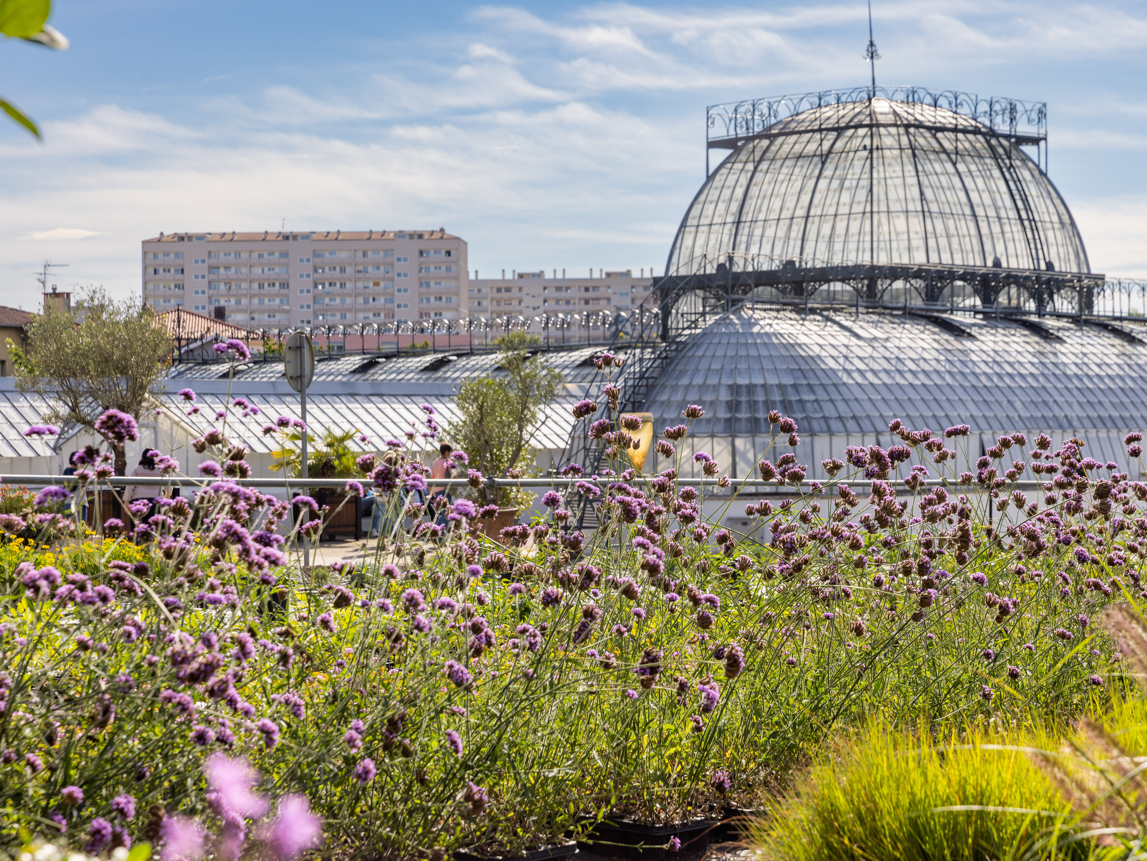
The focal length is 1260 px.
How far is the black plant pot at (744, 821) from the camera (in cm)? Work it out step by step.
Edge pixels: (722, 817), (765, 817)
True span ≈ 18.0 cm
Span in pixels = 765 - 722 = 43 px
Distance = focal length * true span / span in pixels = 1260 * 18.0 / 43 = 527.4 cm
